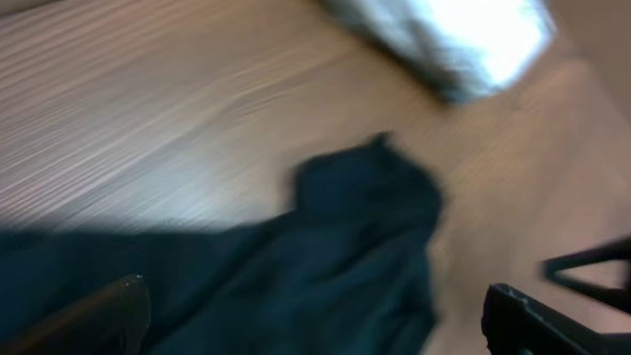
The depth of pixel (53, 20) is 303 millimeters.
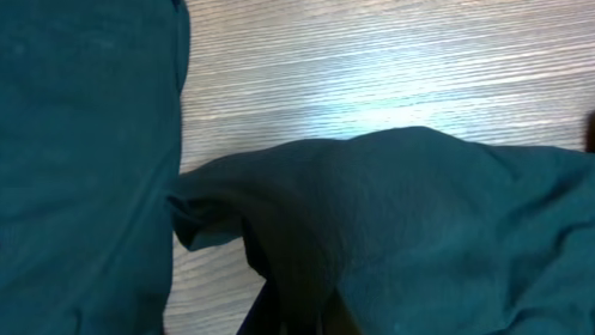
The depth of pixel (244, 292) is 350 millimeters.
